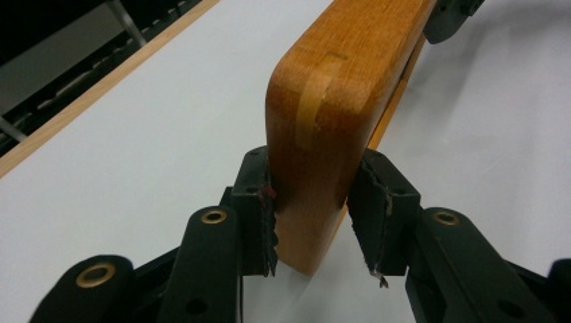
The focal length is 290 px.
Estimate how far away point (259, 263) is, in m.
0.08
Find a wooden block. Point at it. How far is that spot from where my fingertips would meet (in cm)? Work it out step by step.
Where the fingertips would meet: at (311, 166), depth ≈ 11.2 cm
Wooden block: at (338, 73), depth ≈ 6.8 cm
Ahead = object depth - fingertip depth = 6.8 - 11.2 = -4.4 cm
Right of the fingertips ≈ 0.3 cm
Down from the fingertips ≈ -2.3 cm
Straight-line distance = √(ahead² + right² + down²) = √((-4.4)² + 0.3² + (-2.3)²) = 5.0 cm
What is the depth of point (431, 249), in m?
0.06
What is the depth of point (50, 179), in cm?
27.2
